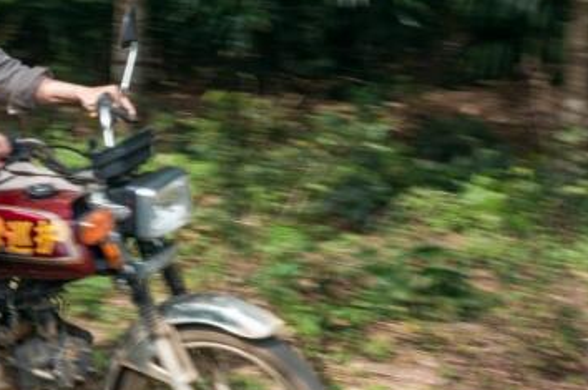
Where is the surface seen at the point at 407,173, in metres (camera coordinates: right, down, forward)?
(0.64, -0.12, 8.27)

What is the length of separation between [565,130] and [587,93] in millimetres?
416

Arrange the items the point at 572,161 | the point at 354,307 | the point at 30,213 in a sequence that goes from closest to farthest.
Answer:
the point at 30,213 → the point at 354,307 → the point at 572,161

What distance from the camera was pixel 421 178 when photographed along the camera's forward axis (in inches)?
327

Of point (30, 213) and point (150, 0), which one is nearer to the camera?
point (30, 213)

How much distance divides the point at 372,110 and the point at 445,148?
539 millimetres

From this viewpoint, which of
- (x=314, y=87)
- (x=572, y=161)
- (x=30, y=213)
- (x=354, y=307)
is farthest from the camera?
(x=314, y=87)

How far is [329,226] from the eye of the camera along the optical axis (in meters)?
7.61

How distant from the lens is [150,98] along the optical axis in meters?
9.95

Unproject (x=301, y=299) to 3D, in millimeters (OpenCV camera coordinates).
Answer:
(32, 476, 6687)

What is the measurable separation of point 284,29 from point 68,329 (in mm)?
5373

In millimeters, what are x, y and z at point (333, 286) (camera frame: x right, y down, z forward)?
(179, 423, 6815)

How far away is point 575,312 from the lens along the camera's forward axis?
653 cm

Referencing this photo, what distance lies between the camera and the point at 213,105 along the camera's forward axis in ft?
30.8

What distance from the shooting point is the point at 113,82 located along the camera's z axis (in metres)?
9.73

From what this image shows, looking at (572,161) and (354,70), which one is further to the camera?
(354,70)

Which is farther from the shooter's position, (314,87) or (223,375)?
(314,87)

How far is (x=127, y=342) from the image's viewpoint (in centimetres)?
479

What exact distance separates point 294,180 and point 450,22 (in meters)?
2.66

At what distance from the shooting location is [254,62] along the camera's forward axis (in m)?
10.3

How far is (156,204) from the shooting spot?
4.68 m

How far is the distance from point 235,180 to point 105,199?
135 inches

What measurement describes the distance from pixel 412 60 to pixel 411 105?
607mm
